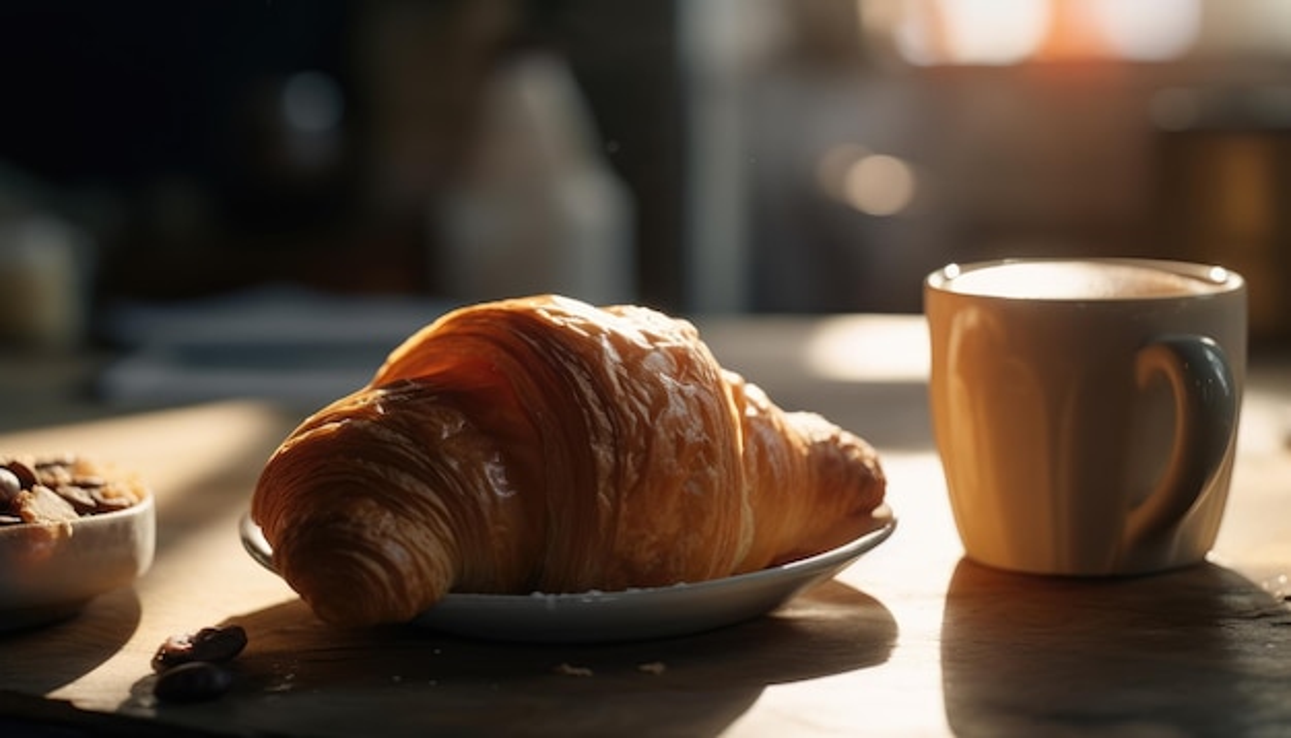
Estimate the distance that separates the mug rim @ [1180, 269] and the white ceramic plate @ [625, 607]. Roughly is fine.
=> ~0.22m.
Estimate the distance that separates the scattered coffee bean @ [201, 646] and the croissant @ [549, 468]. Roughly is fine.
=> ~0.10m.
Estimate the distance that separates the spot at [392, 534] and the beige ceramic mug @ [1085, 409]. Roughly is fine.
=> ~0.20m.
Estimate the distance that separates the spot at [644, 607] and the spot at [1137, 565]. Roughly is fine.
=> ~0.16m.
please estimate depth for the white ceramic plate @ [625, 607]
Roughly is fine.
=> ~0.72m.
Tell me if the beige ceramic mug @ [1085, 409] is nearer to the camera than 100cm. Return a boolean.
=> True
